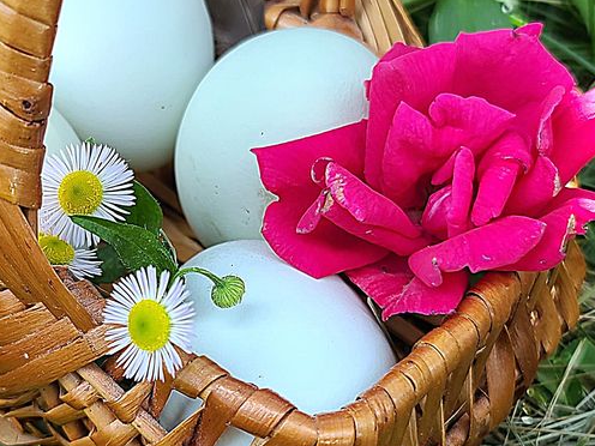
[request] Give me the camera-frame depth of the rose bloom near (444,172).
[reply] 339 mm or so.
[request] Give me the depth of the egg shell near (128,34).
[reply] 378 mm or so.
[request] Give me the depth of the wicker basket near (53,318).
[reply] 322 mm or so.
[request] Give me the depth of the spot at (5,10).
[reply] 298 mm or so.
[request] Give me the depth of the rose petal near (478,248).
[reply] 330 mm or so.
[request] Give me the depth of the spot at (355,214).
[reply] 335 mm or so.
